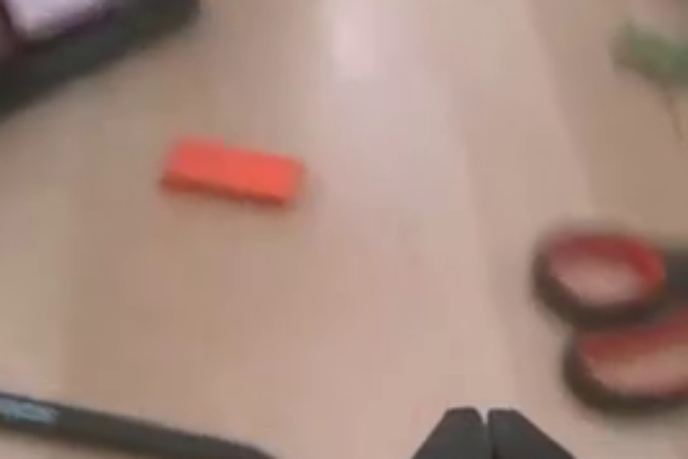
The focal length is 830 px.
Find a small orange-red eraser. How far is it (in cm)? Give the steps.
Pixel: (222, 170)
Edges: (168, 161), (302, 182)
Size in the image = sqrt((302 - 168)^2 + (182 - 161)^2) = 136 px
Actual size ≈ 4.9 cm
Distance from the camera = focal length * actual size / size in the image = 830 * 4.9 / 136 = 29.9 cm
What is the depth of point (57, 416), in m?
0.23
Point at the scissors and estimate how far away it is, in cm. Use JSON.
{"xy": [655, 301], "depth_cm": 28.4}
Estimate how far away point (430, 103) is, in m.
0.34
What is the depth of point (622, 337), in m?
0.28
